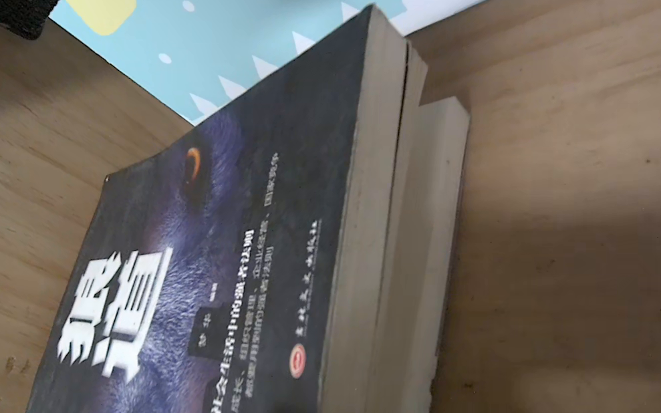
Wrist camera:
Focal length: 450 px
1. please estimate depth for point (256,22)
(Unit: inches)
16.8 in
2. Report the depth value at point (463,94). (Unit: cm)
16.5 cm
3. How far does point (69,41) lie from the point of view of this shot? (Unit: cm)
25.1 cm
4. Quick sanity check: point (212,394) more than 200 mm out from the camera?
no
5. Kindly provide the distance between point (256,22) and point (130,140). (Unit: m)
0.203 m
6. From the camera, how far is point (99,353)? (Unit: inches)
6.9 in
